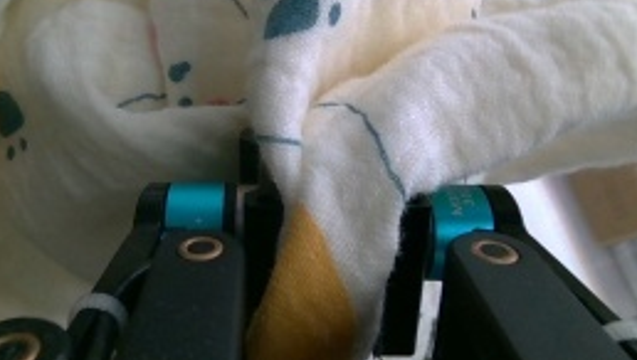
Query: how far away is the spot at (292, 339) from the camera in this shot
Use centimetres. Reply in plain English.
Result: 8.0 cm.
Query: Give the 3D distance separating the spot at (230, 166) and the cloth located at (332, 67). Use centimetres. Reply in plain English.
Result: Close to 2.6 cm.
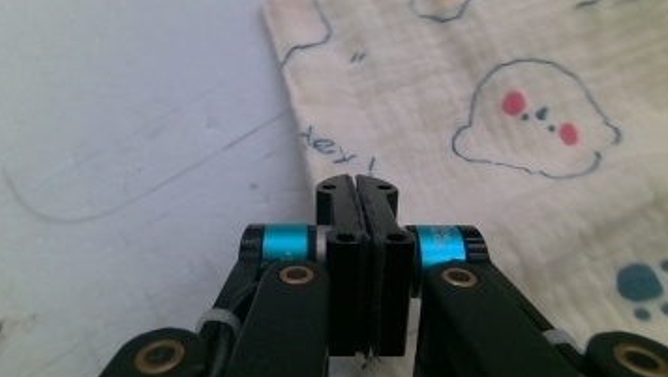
Query: how far away is the mat located at (413, 90) from the camera in this shot
Use centimetres. Reply in plain English.
Result: 15.3 cm.
Query: Give the 3D distance separating the mat located at (413, 90) and the spot at (556, 68). Use centimetres. Reply in plain English.
Result: Close to 5.3 cm.
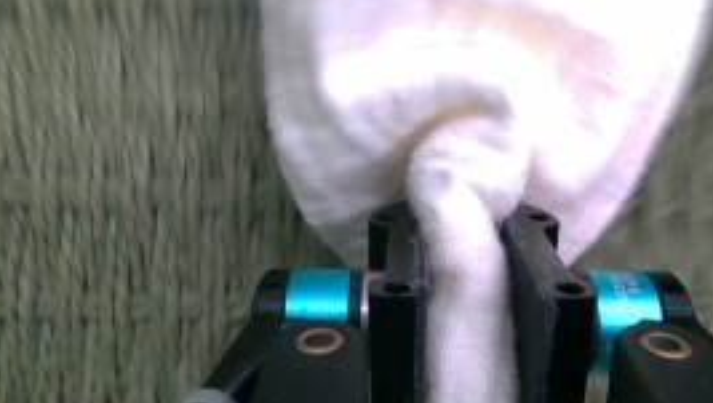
Query: how far away is the spot at (172, 33) from the camera in this shot
Use centimetres. Reply in plain English.
Result: 12.9 cm.
Query: Give the 3D distance separating the spot at (172, 33) and the white cloth located at (479, 49). Use centimetres. Reply in plain English.
Result: Close to 6.9 cm.
